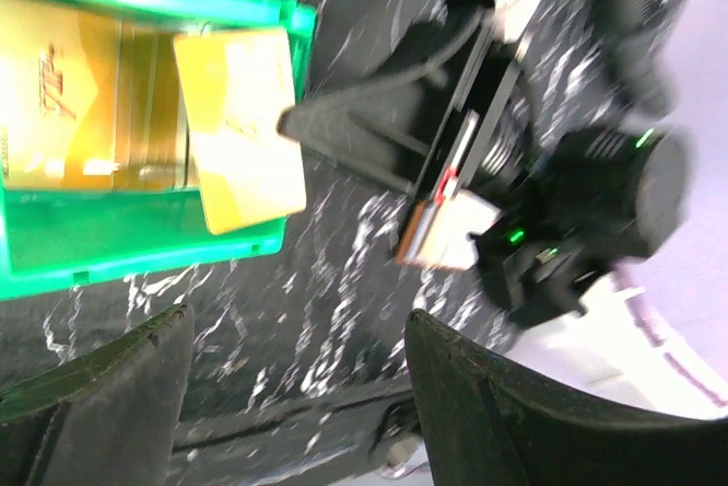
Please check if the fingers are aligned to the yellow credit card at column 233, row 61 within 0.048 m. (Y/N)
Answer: Y
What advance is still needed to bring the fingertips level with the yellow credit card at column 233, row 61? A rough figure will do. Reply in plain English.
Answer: The yellow credit card at column 233, row 61 lies ahead of the gripper tips, along the gripper axis, by 0.12 m.
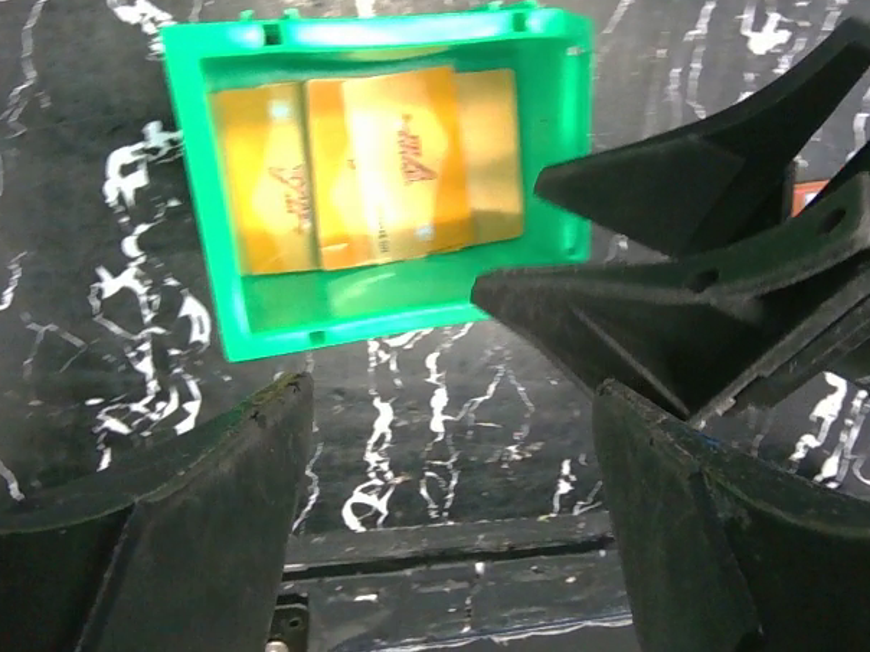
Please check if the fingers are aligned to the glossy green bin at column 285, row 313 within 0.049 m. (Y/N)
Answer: N
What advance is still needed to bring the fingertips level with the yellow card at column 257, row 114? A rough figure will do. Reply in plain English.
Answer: The yellow card at column 257, row 114 lies ahead of the gripper tips, along the gripper axis, by 0.16 m.
